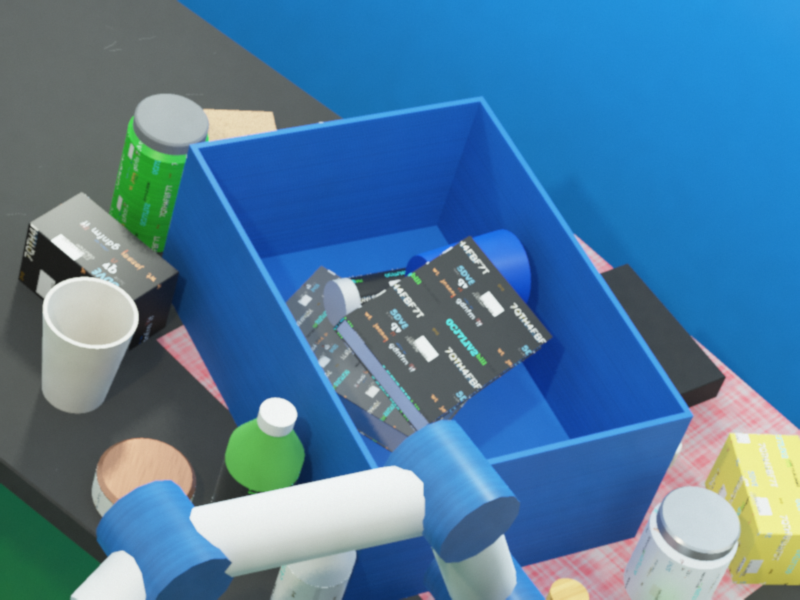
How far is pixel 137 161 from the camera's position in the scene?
2365 millimetres

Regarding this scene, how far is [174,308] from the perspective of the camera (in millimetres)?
2404

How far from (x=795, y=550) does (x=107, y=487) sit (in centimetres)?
60.7

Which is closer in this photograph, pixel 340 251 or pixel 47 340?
pixel 47 340

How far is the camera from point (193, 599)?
6.176 feet

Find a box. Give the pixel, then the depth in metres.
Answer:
[98,255], 2.322 metres

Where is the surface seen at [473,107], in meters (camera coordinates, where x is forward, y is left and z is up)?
(2.440, -0.068, 0.179)

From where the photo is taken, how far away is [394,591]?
7.285ft

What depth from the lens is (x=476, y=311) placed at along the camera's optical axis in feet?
7.562

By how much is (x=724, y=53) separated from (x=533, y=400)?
1.645ft

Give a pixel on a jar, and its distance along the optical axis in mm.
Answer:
(155,165), 2357 mm

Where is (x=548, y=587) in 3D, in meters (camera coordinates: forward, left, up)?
(2.282, -0.129, -0.250)

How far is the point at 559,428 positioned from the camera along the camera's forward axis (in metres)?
2.410

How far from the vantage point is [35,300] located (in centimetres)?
237.1

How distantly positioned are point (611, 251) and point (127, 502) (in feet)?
3.867

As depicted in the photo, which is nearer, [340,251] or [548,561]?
[548,561]

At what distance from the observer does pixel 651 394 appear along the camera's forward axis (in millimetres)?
2267

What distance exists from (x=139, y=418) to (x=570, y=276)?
0.404 metres
